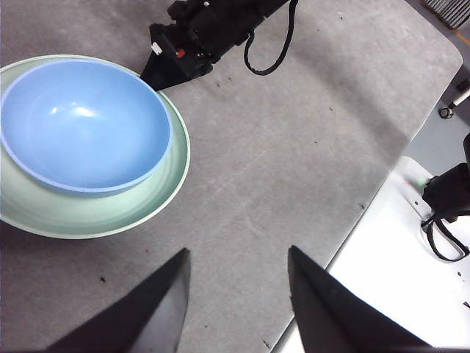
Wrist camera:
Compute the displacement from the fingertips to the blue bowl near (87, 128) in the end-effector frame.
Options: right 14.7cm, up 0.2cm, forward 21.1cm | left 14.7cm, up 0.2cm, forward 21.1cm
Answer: left 14.7cm, up 0.2cm, forward 21.1cm
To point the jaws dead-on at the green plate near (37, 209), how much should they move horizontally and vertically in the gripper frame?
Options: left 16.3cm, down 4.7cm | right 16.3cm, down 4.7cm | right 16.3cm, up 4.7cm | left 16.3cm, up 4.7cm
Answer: left 16.3cm, down 4.7cm
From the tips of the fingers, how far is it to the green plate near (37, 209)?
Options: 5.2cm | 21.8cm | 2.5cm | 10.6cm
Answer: 21.8cm
